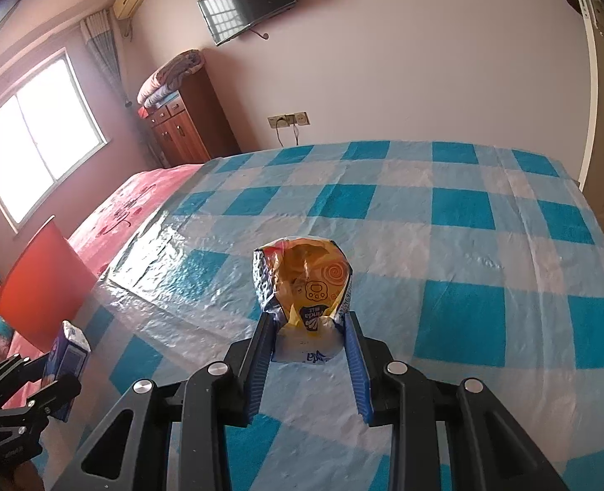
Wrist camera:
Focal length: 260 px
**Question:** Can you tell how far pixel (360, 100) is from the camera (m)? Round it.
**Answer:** Around 1.22 m.

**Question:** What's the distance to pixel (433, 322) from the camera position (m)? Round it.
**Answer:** I'd say 0.13 m.

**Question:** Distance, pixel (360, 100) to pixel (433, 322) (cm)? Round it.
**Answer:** That's roughly 139 cm.

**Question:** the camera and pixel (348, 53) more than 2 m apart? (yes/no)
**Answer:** No.

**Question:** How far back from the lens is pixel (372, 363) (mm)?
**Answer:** The depth is 79 mm.

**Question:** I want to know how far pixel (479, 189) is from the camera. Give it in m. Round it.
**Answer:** 0.20 m from the camera.

